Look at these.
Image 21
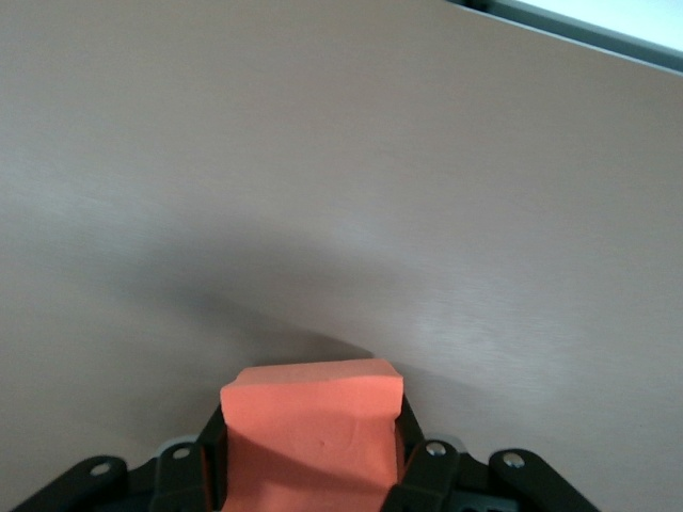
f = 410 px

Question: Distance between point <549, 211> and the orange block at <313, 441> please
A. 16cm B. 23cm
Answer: A.

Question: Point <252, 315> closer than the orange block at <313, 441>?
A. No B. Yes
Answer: A.

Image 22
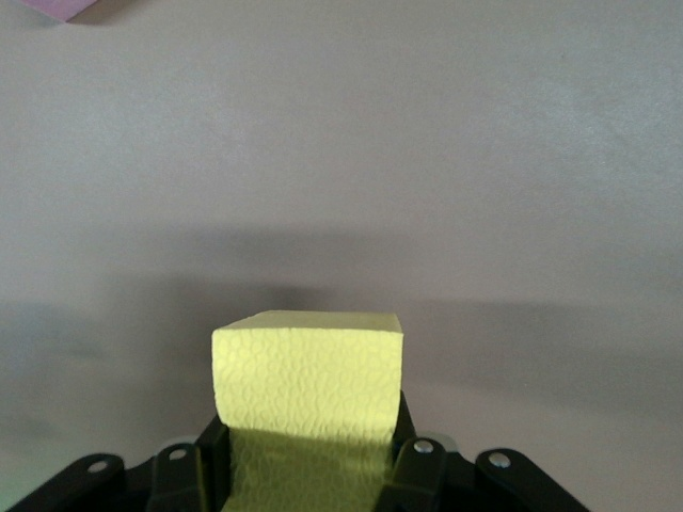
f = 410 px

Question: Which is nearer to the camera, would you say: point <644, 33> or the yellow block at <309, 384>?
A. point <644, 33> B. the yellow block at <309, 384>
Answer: B.

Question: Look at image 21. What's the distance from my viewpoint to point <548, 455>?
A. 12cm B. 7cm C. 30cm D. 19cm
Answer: D.

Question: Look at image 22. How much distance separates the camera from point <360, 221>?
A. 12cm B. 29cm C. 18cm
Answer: B.

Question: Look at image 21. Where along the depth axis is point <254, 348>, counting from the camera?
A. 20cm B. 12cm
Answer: A.

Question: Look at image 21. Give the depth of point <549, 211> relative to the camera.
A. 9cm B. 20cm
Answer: B.

